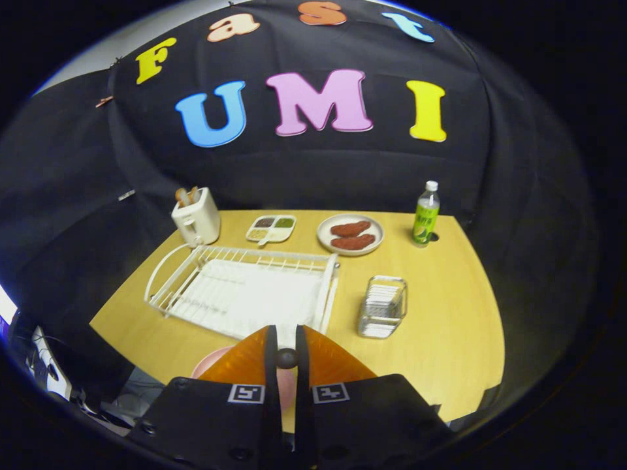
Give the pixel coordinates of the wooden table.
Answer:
[453, 326]

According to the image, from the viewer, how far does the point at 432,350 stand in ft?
0.999

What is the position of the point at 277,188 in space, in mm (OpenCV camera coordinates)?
(-147, -221, 864)

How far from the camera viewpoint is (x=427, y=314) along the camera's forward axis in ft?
1.256

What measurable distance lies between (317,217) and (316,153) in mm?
282

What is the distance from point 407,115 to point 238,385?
2.929 ft

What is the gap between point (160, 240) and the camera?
0.957 metres

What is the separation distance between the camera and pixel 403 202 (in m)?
0.849

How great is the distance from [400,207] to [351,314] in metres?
0.636

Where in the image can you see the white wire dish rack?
(244, 287)

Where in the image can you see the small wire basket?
(383, 305)

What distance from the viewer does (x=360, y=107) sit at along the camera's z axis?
62.5 centimetres

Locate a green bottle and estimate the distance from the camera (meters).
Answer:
(425, 214), 0.511 meters

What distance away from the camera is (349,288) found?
1.553 feet

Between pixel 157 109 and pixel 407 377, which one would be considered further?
pixel 157 109

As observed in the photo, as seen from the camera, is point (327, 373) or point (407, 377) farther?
point (407, 377)

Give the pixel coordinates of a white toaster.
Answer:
[196,217]

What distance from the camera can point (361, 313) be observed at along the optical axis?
393 millimetres

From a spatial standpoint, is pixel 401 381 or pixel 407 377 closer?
pixel 401 381

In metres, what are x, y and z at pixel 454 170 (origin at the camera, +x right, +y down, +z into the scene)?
(0.610, -0.317, 0.732)

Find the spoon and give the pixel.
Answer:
[287, 358]

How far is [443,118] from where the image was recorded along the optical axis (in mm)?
596

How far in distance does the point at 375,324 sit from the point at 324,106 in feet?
2.519
